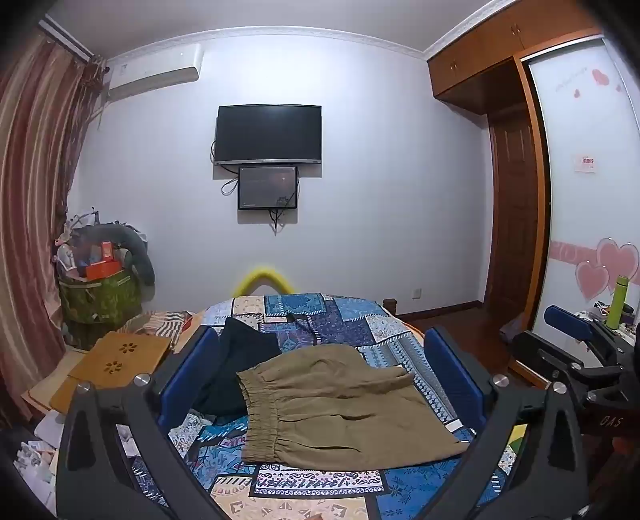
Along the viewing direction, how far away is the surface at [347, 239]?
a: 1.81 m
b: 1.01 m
a: 1.81 m
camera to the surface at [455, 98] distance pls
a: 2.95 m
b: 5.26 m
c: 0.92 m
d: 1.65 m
d: 1.65 m
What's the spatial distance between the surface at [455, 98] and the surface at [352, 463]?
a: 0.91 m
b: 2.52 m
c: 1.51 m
b: 2.52 m
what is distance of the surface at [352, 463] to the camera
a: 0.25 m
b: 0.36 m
a: 0.25 m
